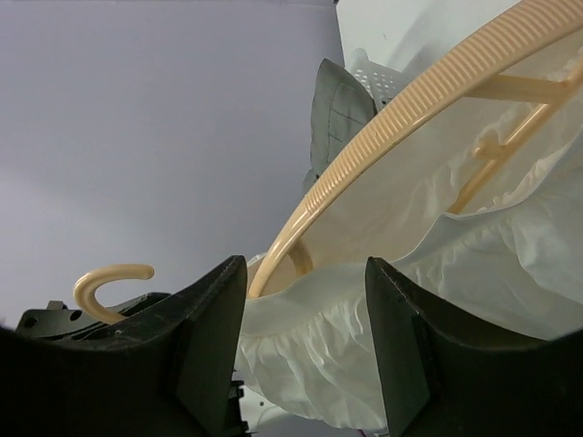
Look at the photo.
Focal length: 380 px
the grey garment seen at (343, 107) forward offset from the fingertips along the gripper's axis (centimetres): 34.7
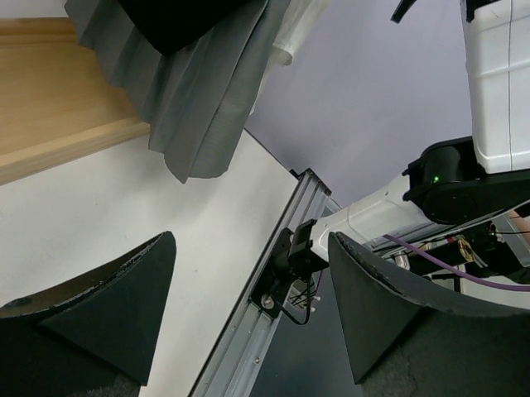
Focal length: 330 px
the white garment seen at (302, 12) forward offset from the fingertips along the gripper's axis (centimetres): 32.8
